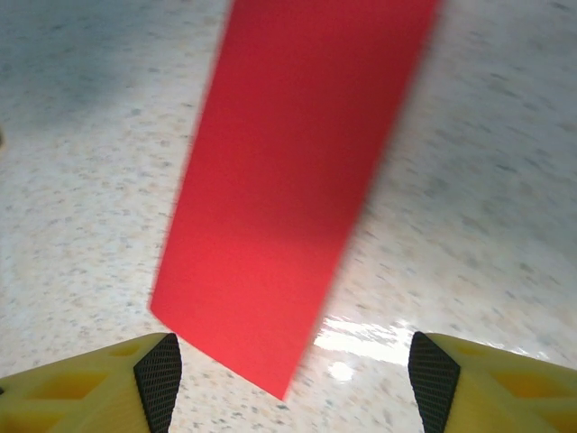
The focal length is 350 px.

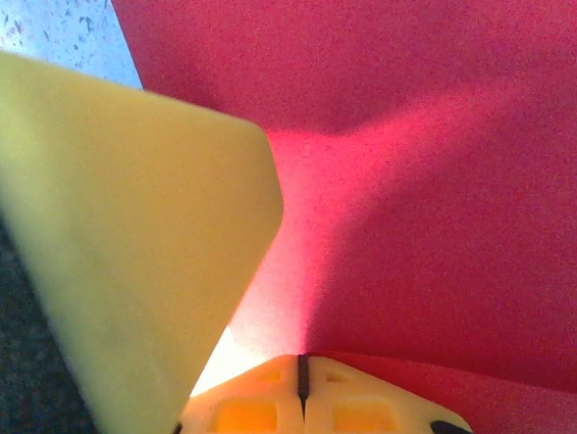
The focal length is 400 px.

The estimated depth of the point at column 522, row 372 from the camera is 6.7 centimetres.
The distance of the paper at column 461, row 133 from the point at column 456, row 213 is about 1.3 centimetres.
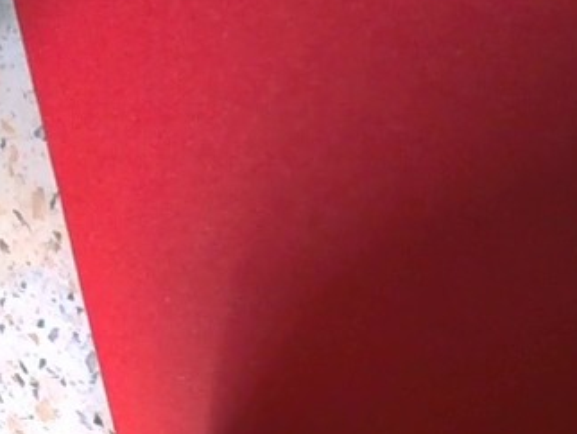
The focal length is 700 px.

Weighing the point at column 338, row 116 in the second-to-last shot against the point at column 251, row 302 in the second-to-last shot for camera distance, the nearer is the point at column 338, row 116 in the second-to-last shot.
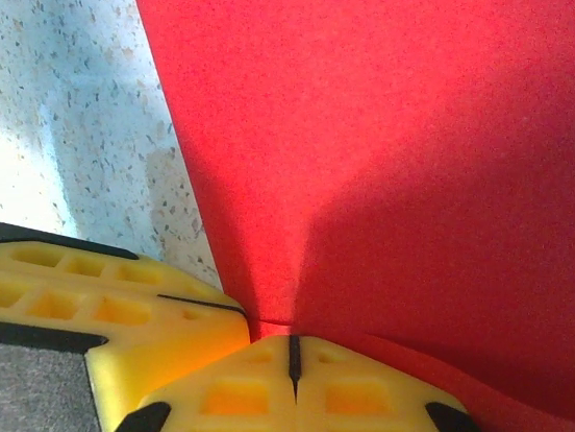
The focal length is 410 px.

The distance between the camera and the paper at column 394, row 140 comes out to 6.6 centimetres.
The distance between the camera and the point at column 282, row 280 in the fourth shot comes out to 9.0 centimetres.
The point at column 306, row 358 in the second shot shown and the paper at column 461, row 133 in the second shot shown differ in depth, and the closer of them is the paper at column 461, row 133 in the second shot shown.
